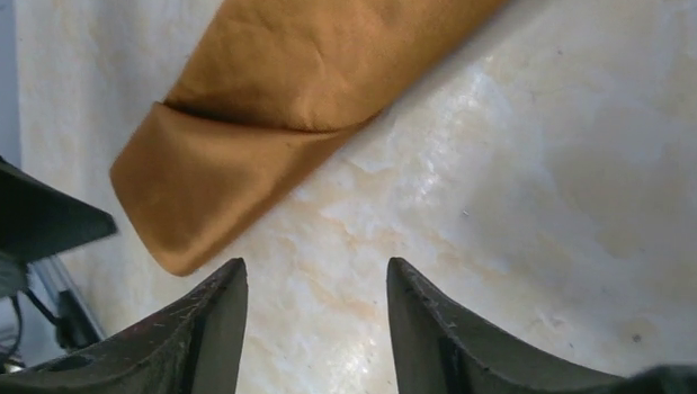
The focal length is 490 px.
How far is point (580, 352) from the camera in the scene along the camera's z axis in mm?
144

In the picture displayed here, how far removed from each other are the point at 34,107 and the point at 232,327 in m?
0.476

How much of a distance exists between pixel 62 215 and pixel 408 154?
0.211 m

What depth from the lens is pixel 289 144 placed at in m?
0.190

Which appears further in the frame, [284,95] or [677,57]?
[284,95]

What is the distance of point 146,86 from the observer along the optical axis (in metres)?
0.300

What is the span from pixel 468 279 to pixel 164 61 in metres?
0.216

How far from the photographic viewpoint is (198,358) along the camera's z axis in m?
0.085

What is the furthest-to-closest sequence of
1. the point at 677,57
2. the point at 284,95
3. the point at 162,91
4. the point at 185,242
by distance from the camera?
1. the point at 162,91
2. the point at 185,242
3. the point at 284,95
4. the point at 677,57

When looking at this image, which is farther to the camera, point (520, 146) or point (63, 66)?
point (63, 66)

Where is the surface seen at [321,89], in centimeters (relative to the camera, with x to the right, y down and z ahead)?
(-1.0, -3.9, 17.8)

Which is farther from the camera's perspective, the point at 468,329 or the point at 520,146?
the point at 520,146

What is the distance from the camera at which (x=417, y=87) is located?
0.546ft

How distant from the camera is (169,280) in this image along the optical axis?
0.328 m

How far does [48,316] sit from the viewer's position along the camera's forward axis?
1.615ft

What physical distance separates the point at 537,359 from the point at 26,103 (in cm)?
56.4

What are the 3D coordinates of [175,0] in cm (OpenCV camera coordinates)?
(-9.5, -10.7, 26.1)

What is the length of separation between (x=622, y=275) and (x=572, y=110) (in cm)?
4.6

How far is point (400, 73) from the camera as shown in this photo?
15.8 cm

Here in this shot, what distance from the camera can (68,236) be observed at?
0.897ft

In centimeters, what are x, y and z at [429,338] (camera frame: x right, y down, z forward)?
(1.5, 2.6, 8.9)

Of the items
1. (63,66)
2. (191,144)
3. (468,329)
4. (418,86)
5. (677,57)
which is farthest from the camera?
(63,66)

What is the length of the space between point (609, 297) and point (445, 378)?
82mm
